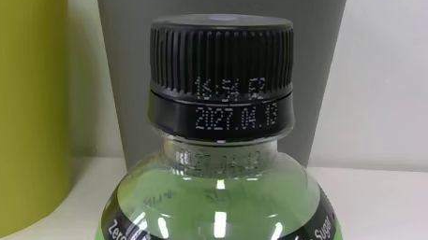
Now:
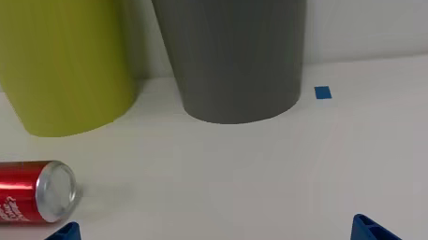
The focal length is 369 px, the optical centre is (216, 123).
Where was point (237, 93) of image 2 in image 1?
hidden
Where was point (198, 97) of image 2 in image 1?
hidden
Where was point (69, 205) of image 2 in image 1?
out of view
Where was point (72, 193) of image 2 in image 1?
out of view
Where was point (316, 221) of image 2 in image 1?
out of view
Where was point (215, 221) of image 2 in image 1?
out of view
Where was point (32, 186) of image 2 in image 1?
out of view
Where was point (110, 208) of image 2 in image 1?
out of view
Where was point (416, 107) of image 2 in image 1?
out of view
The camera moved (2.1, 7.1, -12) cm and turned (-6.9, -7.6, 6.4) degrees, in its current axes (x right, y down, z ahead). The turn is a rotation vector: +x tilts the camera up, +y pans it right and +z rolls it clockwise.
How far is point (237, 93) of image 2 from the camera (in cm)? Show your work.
Match in image 1: hidden, so can't triangulate
Depth by eye ≈ 41.3 cm
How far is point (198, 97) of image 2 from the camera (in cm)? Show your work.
Match in image 1: hidden, so can't triangulate
Depth by eye ≈ 43.0 cm
